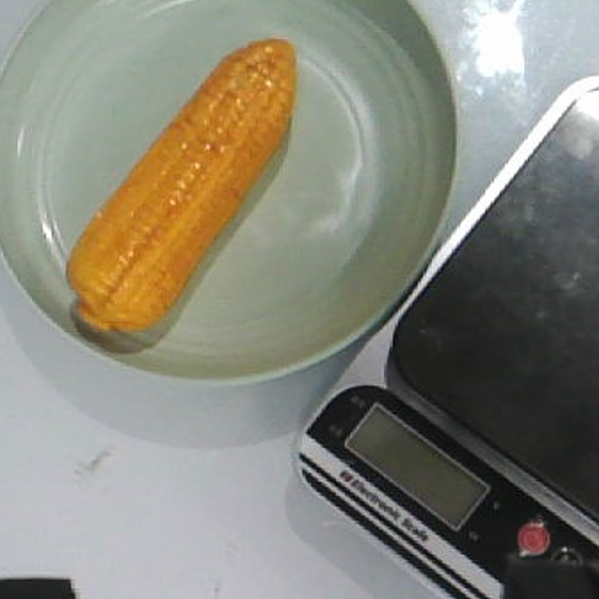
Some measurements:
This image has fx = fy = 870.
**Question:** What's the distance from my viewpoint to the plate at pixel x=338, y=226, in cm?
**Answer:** approx. 36.6 cm

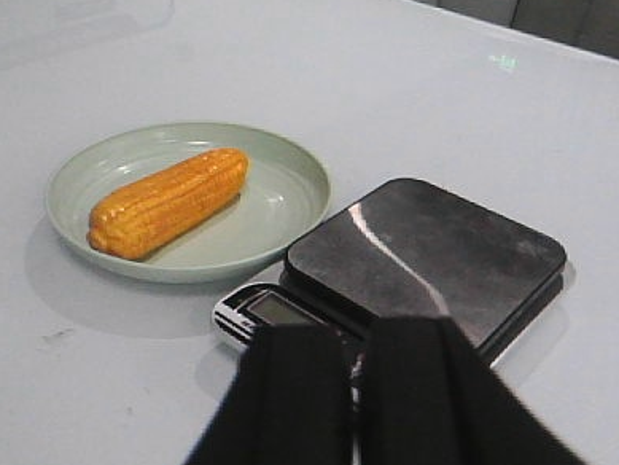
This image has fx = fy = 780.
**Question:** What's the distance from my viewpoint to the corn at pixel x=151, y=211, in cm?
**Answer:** approx. 50.3 cm

